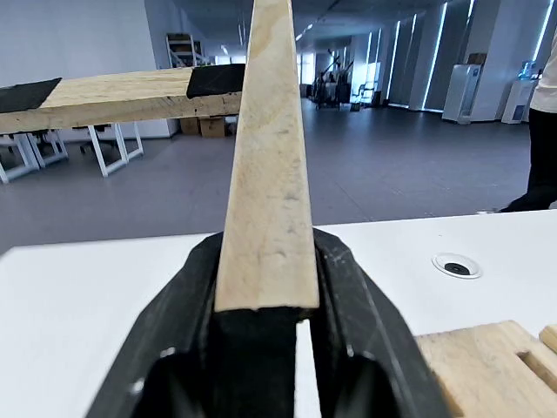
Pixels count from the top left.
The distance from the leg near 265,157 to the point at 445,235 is 43.6 centimetres.
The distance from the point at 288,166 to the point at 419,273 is 33.9 centimetres.
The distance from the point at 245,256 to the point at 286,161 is 3.2 centimetres.
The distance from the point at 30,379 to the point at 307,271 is 33.0 centimetres.
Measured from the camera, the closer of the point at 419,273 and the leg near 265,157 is the leg near 265,157.
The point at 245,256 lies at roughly 6.2 centimetres from the camera.
